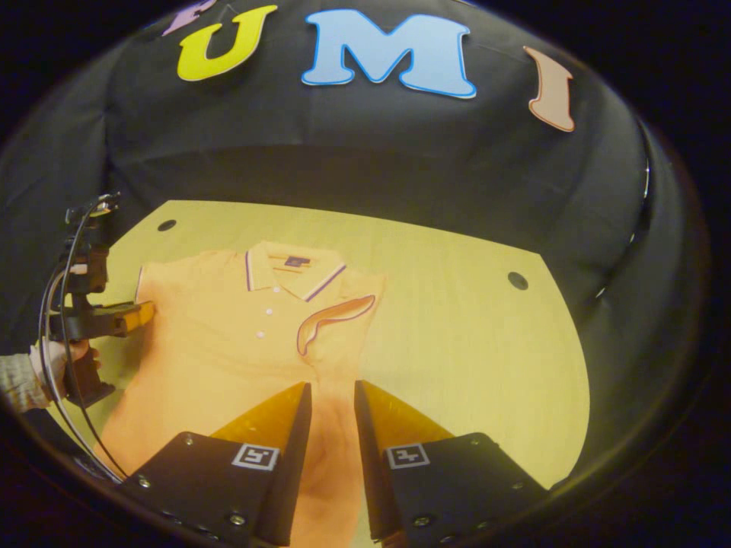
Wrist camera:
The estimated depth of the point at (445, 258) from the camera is 49 cm.
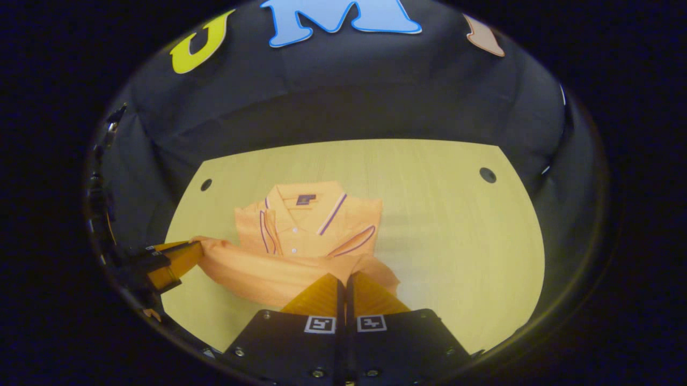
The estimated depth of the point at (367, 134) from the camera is 46 cm.
